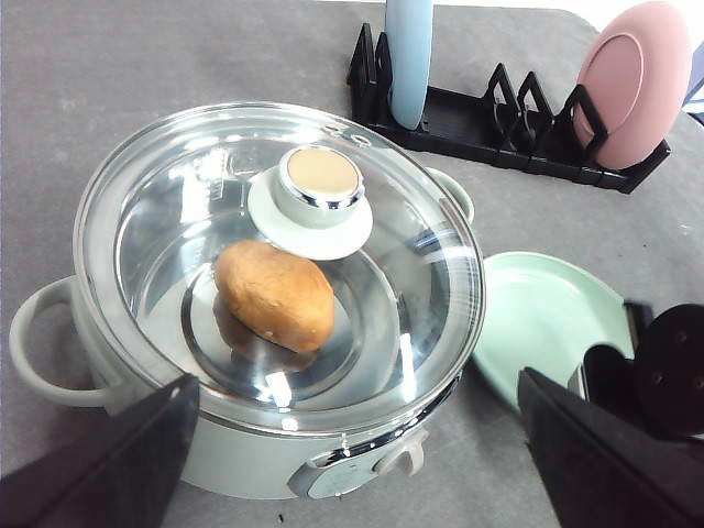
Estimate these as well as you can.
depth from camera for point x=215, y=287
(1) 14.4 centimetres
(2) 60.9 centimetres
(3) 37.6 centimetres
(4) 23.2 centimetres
3
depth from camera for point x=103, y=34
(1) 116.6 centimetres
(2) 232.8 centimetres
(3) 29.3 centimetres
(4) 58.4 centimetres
4
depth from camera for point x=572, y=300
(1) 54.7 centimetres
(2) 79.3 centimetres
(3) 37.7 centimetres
1
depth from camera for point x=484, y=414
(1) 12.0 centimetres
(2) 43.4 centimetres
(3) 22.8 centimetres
2
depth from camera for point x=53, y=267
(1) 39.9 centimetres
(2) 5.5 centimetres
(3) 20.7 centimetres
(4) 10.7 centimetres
1
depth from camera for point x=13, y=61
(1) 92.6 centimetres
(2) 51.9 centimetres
2
